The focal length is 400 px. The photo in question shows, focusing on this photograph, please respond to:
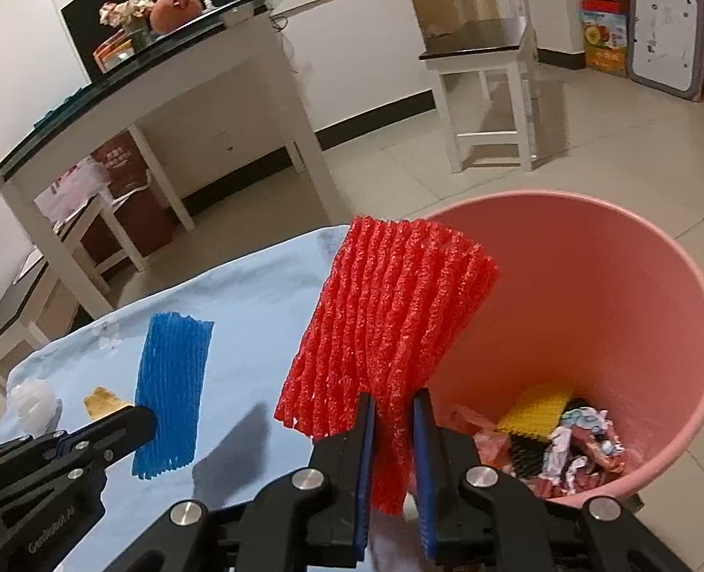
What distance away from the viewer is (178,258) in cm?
162.5

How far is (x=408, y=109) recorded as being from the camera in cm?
191.8

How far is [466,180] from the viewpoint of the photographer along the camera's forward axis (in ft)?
4.304

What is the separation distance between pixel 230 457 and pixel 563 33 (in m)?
2.782

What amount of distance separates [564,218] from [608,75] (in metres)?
2.420

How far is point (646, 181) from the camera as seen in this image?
999 millimetres

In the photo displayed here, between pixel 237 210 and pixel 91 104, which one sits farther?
pixel 237 210

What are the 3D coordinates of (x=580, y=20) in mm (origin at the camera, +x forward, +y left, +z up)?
(1780, -1375, 1715)

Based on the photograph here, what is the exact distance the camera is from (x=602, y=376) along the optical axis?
0.293 meters

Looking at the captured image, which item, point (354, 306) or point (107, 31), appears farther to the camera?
point (107, 31)

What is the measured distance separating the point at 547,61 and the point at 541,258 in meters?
2.690

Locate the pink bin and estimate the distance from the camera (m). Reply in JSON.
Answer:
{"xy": [642, 318], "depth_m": 0.220}

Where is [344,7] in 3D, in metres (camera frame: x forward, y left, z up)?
(1.551, 0.073, 1.324)

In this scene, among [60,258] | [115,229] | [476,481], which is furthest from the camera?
[115,229]

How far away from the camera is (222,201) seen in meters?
1.908

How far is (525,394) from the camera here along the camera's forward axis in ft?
1.178

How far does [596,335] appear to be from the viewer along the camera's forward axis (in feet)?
0.918

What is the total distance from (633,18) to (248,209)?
2340 mm

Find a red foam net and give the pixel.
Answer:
(392, 331)
